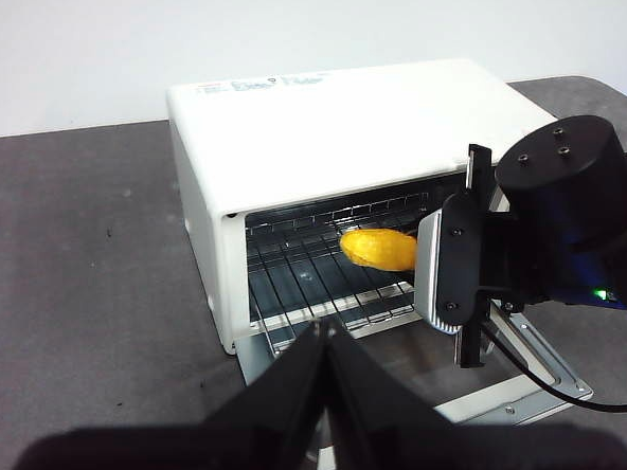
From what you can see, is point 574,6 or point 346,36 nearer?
point 346,36

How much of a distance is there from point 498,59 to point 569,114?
17.3cm

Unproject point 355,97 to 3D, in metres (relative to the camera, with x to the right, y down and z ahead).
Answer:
(0.041, -0.136, 0.476)

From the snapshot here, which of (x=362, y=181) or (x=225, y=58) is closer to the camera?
(x=362, y=181)

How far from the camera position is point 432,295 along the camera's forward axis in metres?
0.27

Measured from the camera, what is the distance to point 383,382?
0.299ft

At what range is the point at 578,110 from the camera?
933 mm

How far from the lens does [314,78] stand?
1.663 feet

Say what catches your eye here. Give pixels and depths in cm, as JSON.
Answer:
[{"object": "corn", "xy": [379, 249], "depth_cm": 33.0}, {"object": "oven", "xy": [327, 129], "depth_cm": 42.8}]

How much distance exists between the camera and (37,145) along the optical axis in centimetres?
73.9

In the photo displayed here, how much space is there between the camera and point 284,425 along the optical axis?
0.08 meters

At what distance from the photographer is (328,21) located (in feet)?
2.58

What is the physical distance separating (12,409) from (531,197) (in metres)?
0.45

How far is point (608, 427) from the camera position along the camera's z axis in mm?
443

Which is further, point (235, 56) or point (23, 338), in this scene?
point (235, 56)

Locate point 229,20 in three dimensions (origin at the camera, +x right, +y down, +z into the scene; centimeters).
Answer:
(-12.8, -32.7, 74.0)

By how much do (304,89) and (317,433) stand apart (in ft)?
1.39

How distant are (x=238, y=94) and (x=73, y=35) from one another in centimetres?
37.3
